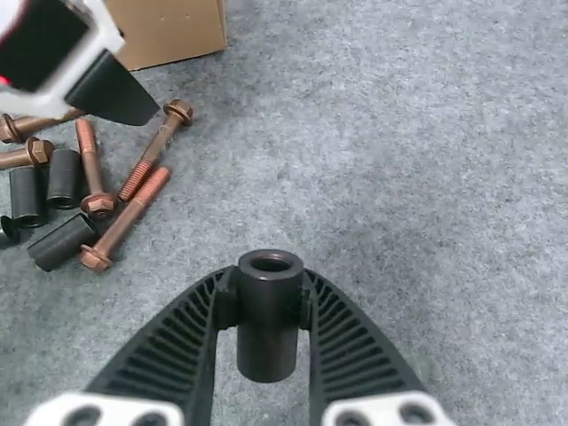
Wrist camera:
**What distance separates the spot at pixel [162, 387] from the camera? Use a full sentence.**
In this image, the depth of the spot at pixel [162, 387] is roughly 8.2 cm.

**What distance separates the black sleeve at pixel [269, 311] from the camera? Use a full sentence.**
In this image, the depth of the black sleeve at pixel [269, 311] is roughly 11.9 cm.

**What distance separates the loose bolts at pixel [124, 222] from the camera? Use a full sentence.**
In this image, the depth of the loose bolts at pixel [124, 222] is roughly 23.8 cm.

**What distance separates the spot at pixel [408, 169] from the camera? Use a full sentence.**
In this image, the depth of the spot at pixel [408, 169] is roughly 26.5 cm.

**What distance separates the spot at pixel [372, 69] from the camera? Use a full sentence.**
In this image, the depth of the spot at pixel [372, 69] is roughly 29.7 cm.

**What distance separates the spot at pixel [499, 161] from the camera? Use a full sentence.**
In this image, the depth of the spot at pixel [499, 161] is roughly 26.8 cm.

